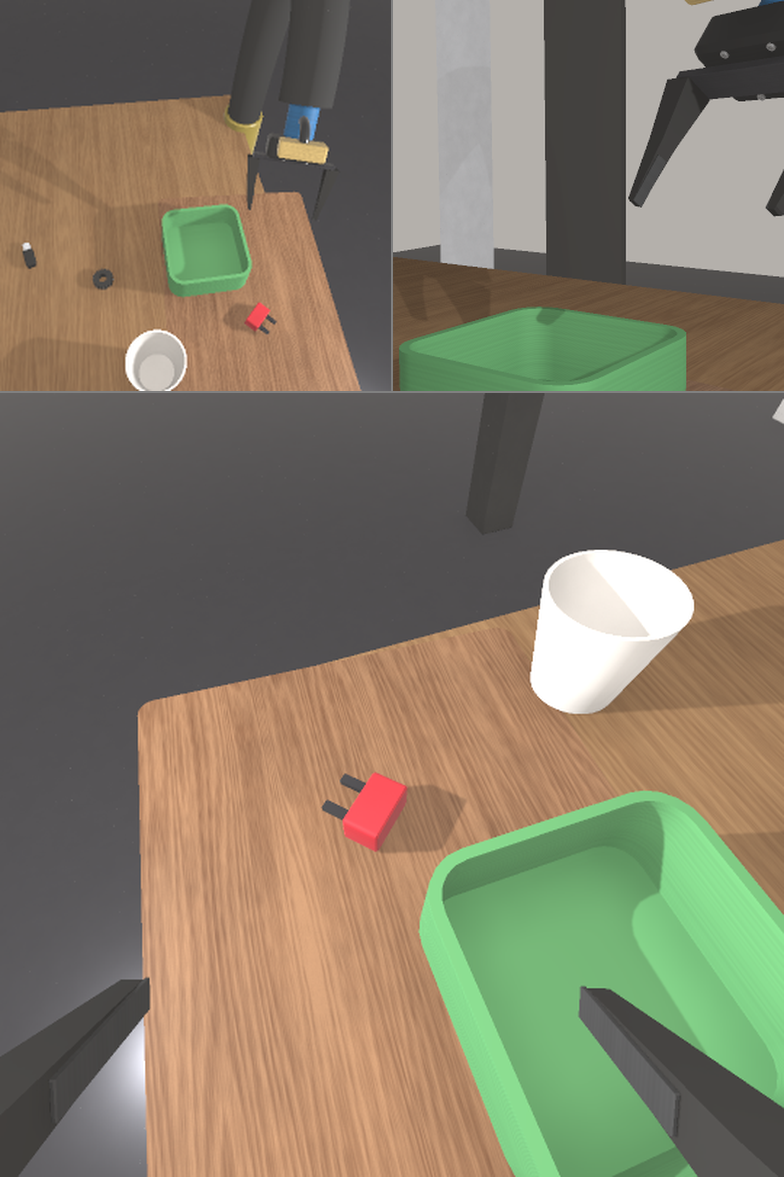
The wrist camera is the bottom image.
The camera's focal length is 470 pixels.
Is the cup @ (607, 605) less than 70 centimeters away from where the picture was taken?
Yes

